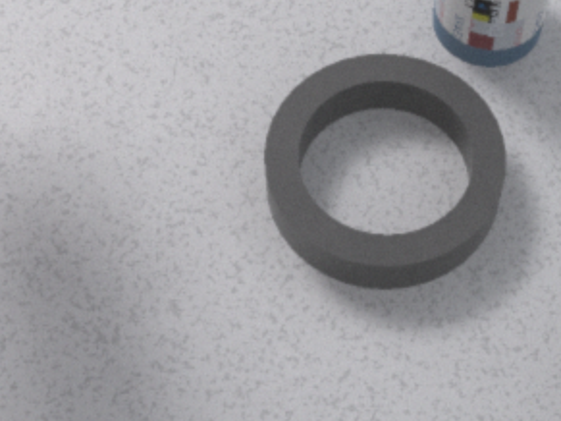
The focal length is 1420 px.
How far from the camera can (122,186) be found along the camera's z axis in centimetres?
63.9

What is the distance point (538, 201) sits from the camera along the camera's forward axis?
2.065ft

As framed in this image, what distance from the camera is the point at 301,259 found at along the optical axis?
2.034 feet

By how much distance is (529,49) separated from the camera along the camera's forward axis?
2.170 feet

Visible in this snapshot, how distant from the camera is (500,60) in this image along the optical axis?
0.66m

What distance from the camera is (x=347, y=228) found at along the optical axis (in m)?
0.60

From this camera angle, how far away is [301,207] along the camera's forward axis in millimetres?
604

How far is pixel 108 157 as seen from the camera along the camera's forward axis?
2.118 feet
